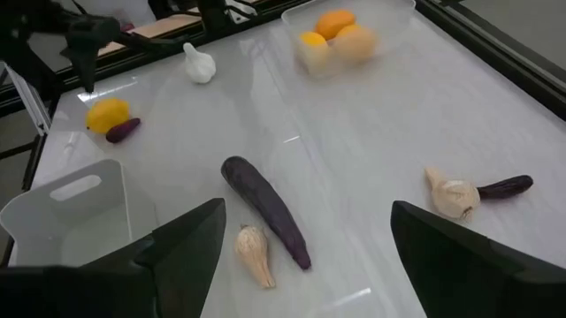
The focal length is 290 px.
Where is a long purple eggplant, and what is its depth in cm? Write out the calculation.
Position in the image: (242, 176)
Edge pixels: (228, 159), (307, 251)
Apparent size = sqrt((307 - 228)^2 + (251 - 159)^2) = 121 px
Real size: about 14.7 cm
Distance from the camera = focal length * real size / apparent size = 290 * 14.7 / 121 = 35.2 cm
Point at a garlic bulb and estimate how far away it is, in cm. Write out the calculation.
Position in the image: (199, 63)
Edge pixels: (184, 51), (211, 77)
Apparent size = sqrt((211 - 184)^2 + (77 - 51)^2) = 37 px
Real size: about 6.3 cm
Distance from the camera = focal length * real size / apparent size = 290 * 6.3 / 37 = 49.4 cm
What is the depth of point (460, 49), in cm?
45.8
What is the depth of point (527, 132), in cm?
34.9
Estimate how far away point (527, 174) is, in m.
0.32
